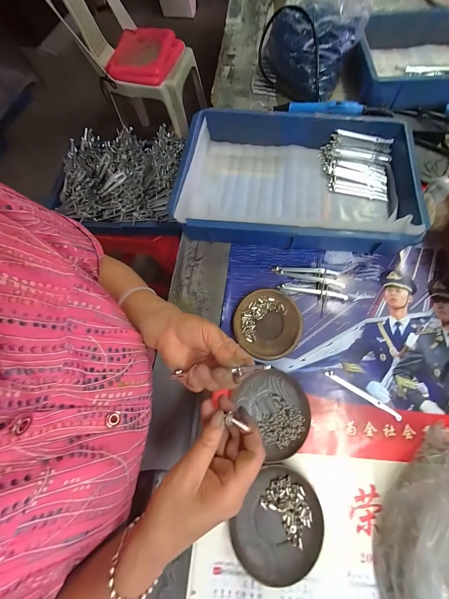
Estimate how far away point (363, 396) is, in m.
0.366
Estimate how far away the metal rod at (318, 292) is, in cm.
42.7
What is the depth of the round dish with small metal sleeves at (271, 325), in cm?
40.3
